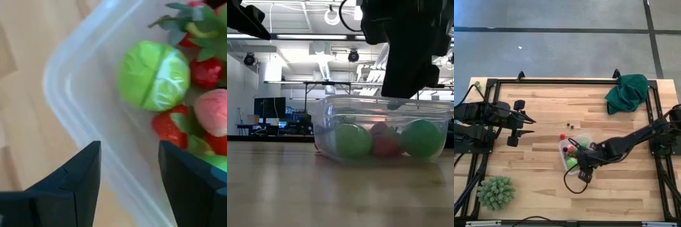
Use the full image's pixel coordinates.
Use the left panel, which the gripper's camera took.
Sighting down the gripper, is the green cabbage-like ball @ [152, 75] within 1 inch of that line?
A: No B: Yes
A
Is the green cabbage-like ball @ [152, 75] still farther away than 1 inch along the line the tool tip is pointing?
A: No B: Yes
B
